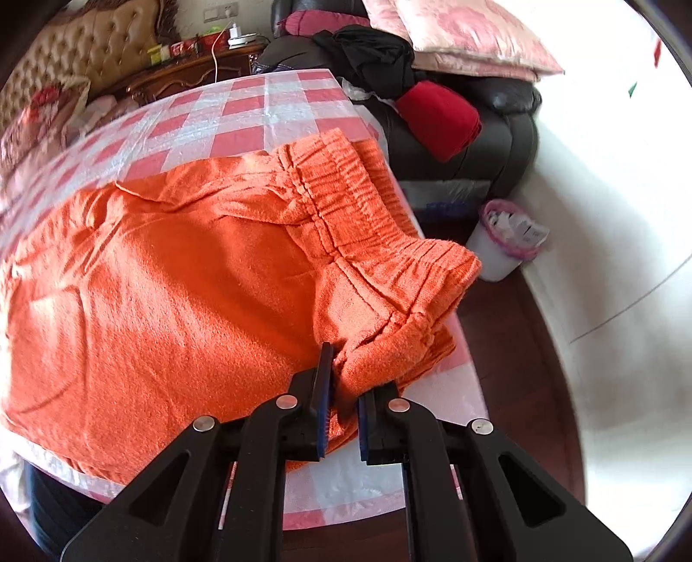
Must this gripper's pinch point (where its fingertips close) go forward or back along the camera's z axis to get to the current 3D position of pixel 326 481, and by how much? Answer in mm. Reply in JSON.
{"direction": "back", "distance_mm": 20}

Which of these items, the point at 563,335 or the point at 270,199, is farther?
the point at 563,335

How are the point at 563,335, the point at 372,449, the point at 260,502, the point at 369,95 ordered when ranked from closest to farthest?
the point at 260,502, the point at 372,449, the point at 369,95, the point at 563,335

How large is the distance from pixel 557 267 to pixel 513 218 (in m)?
0.25

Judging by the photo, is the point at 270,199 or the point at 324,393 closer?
the point at 324,393

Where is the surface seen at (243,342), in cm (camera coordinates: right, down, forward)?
(-4.9, 2.5, 11.8)

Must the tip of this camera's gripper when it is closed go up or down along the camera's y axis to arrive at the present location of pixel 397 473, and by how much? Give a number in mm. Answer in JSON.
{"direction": "down", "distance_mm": 59}

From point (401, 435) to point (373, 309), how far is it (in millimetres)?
56

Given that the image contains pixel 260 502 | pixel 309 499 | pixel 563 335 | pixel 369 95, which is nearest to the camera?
pixel 260 502

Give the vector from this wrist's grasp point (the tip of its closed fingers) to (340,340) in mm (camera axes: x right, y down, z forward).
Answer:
(-5, -15, -15)

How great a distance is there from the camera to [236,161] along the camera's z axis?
0.580 feet

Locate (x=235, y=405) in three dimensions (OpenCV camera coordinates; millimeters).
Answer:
(-51, 53, 106)

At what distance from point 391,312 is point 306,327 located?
1.71 inches

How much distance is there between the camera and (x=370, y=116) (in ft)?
1.67

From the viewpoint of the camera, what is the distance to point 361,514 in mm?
103

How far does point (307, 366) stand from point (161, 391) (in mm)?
79

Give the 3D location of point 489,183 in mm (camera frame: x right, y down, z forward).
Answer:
(476, -361, 769)

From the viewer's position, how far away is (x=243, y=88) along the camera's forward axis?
311 millimetres

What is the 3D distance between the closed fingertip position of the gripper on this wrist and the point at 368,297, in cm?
3.6

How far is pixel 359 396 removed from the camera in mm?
88

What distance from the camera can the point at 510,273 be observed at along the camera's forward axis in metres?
0.94

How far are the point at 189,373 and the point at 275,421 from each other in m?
0.07

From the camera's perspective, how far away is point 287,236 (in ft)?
0.49

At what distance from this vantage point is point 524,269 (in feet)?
2.97

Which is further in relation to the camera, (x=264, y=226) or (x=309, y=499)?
(x=264, y=226)

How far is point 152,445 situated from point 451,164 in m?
0.82

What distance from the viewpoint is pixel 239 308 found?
0.418ft
